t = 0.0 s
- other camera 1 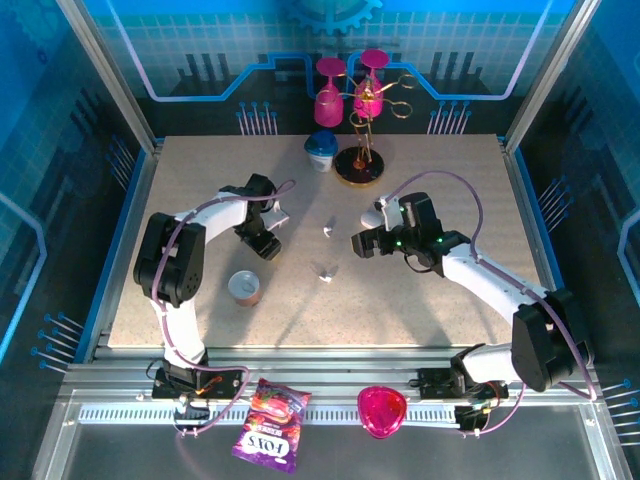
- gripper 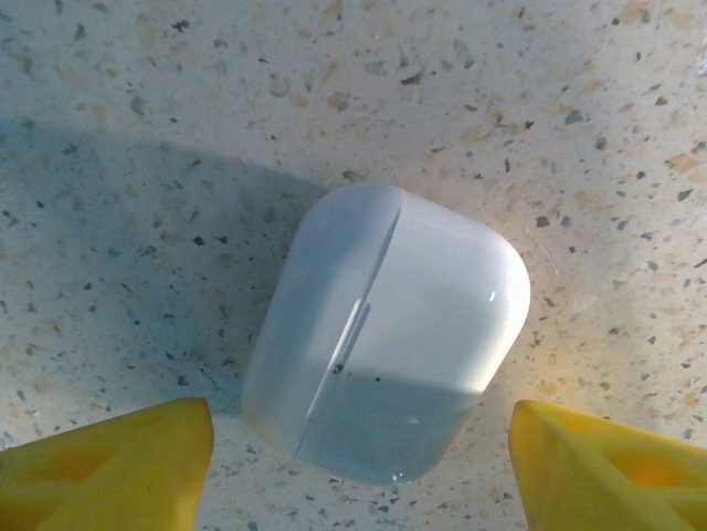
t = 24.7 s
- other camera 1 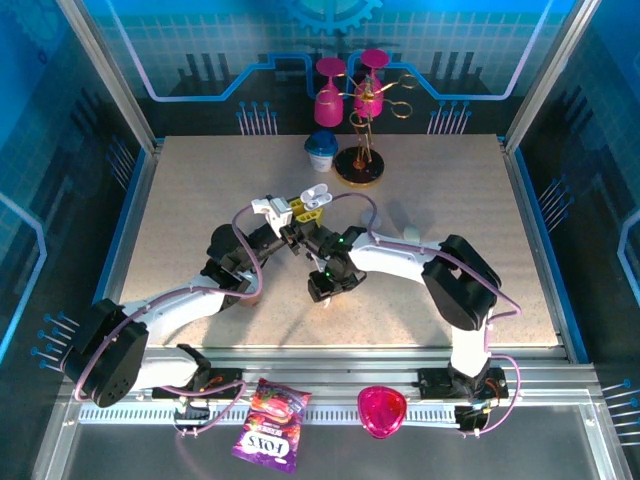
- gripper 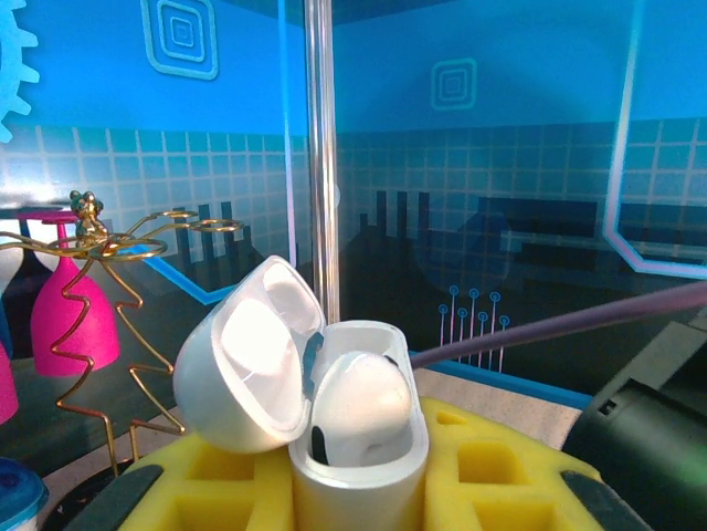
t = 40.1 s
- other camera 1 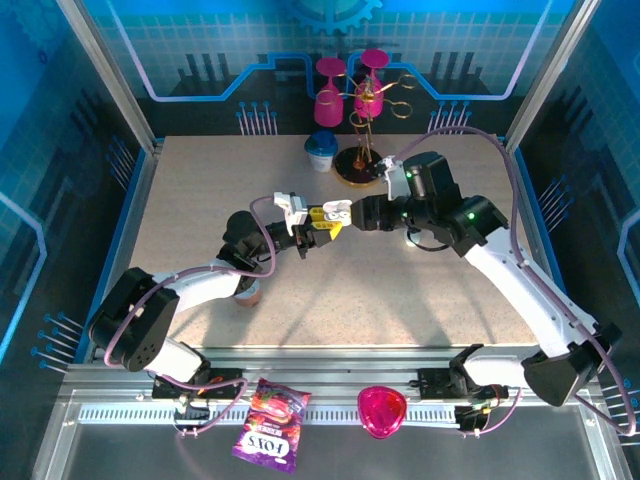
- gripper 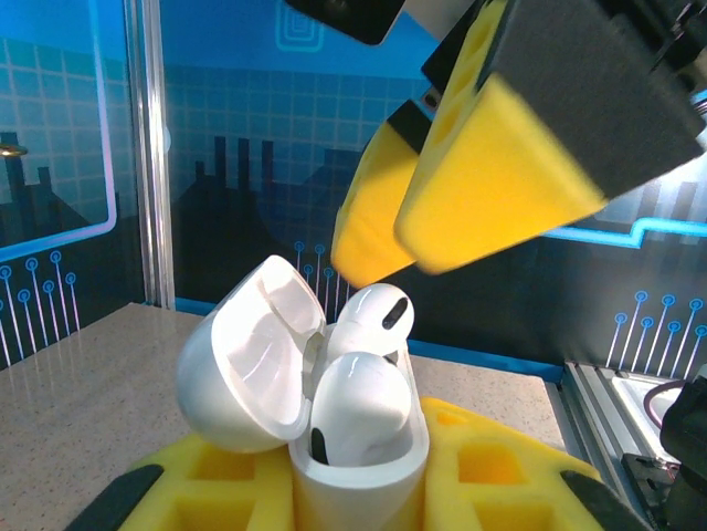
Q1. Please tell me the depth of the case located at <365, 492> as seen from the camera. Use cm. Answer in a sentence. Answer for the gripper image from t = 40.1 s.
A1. The case located at <365, 492> sits about 5.6 centimeters away.

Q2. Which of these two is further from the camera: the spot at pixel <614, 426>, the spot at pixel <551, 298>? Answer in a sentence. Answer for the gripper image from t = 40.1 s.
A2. I think the spot at pixel <551, 298>.

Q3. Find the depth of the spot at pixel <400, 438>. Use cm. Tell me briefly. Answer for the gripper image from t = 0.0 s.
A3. 8.0 centimeters or so.

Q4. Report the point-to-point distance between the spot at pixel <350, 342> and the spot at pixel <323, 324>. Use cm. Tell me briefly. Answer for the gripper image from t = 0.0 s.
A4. ~0.6 centimeters

